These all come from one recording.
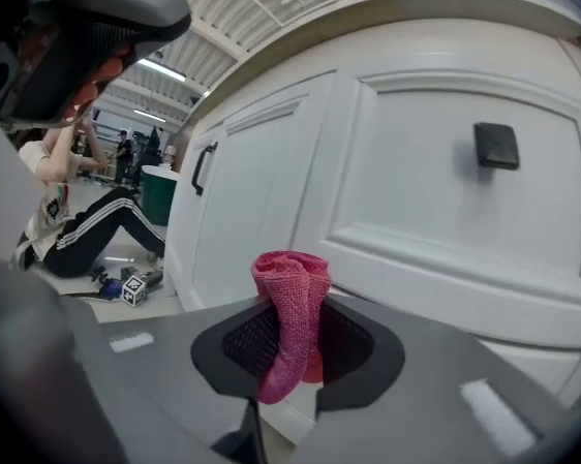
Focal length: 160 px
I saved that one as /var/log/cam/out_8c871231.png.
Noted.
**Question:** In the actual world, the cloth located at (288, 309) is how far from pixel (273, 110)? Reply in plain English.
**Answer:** The cloth located at (288, 309) and pixel (273, 110) are 0.249 m apart.

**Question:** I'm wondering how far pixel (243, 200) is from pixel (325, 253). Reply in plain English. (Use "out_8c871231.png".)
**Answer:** A string stretched from pixel (325, 253) to pixel (243, 200) would measure 0.149 m.

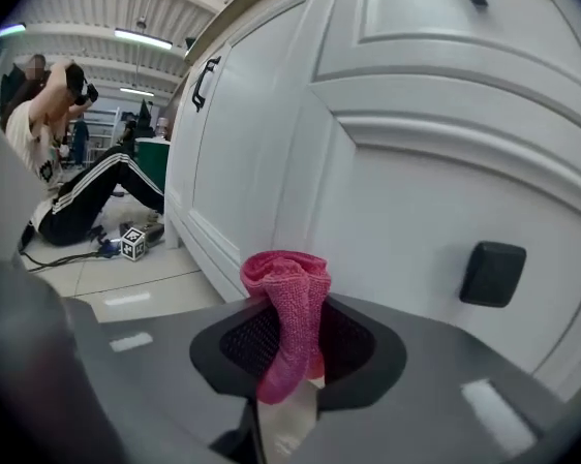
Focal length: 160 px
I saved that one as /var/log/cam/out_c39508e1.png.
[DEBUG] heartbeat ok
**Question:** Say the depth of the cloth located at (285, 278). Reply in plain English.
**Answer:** The estimated depth of the cloth located at (285, 278) from the camera is 0.089 m.

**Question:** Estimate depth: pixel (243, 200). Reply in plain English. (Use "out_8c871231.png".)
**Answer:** Pixel (243, 200) is at a depth of 0.219 m.

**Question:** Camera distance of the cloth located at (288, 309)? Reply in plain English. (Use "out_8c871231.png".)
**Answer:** The scene depth at the cloth located at (288, 309) is 0.091 m.

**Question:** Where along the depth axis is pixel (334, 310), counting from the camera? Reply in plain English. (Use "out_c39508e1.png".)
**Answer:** The range from the camera to pixel (334, 310) is 0.083 m.

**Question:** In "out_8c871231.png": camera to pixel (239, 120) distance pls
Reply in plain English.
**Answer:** Pixel (239, 120) has a depth from the camera of 0.258 m.

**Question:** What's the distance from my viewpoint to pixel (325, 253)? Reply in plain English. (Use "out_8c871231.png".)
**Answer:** From the lens, pixel (325, 253) is about 0.124 m away.

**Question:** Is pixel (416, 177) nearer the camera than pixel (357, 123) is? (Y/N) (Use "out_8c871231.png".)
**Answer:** Y

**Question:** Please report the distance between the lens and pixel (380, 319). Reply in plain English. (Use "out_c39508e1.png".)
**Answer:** The scene depth at pixel (380, 319) is 0.065 m.

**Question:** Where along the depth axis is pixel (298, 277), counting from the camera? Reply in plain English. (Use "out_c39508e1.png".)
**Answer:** From where the picture was taken, pixel (298, 277) is about 0.090 m away.

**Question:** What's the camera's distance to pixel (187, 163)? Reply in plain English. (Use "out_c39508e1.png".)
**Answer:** The distance from the camera to pixel (187, 163) comes out to 0.326 m.

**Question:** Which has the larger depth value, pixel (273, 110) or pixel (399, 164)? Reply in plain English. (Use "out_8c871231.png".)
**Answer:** Seen from the camera, of pixel (273, 110) and pixel (399, 164) the further one is pixel (273, 110).

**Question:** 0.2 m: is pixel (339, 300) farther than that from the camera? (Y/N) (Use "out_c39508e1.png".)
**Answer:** N

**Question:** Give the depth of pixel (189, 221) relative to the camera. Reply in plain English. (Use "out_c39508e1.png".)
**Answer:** Pixel (189, 221) sits 0.311 m from the camera.

